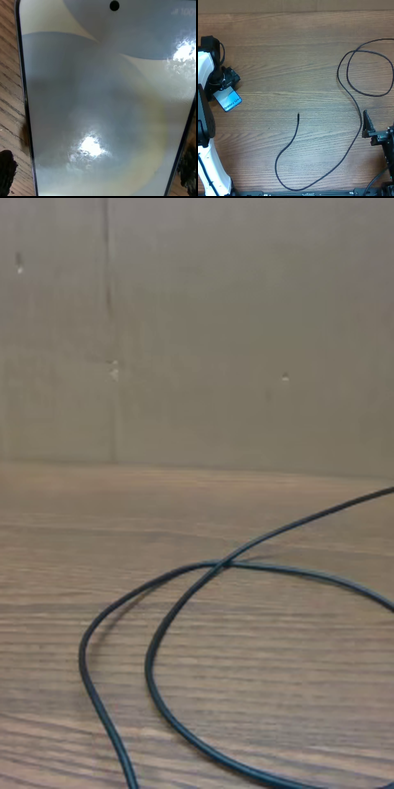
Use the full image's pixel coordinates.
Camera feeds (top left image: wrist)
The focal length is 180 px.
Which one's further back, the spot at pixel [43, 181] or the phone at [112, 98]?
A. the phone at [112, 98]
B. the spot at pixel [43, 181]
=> B
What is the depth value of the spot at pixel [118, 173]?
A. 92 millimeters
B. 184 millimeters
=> A
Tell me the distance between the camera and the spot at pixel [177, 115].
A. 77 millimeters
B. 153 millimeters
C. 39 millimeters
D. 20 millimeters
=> A
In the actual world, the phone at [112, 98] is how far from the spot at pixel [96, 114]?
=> 11 millimeters
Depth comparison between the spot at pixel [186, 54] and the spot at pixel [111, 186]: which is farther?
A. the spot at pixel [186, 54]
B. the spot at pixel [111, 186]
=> B
